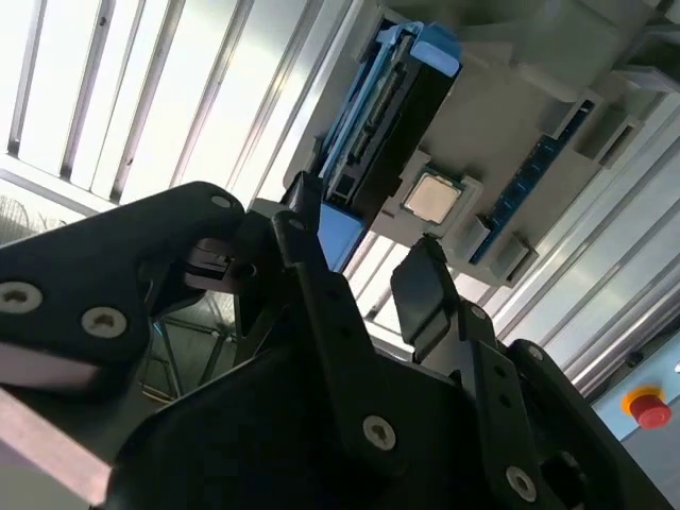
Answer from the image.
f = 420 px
How far would I have to move to get from the spot at pixel 267,367 to the spot at pixel 626,354 in a straight line in inches?
=> Best guess: 17.5 in.
I want to know how far the spot at pixel 15,295 is from the camera. Measure in inches.
=> 2.4 in from the camera.
What's the depth to the spot at pixel 626,354 in inches?
=> It's about 15.9 in away.
what is distance of the spot at pixel 267,367 to the camera
Measure in inches.
=> The spot at pixel 267,367 sits about 2.9 in away.
Determine whether the spot at pixel 309,111 or the spot at pixel 115,283 is closer to the camera.
=> The spot at pixel 115,283 sits closer.
hey which is further back, the spot at pixel 328,430 or the spot at pixel 507,235
=> The spot at pixel 507,235, I'd say.
Could you work out the distance between the spot at pixel 309,111 and the spot at pixel 507,235 in inches?
=> About 7.2 in.
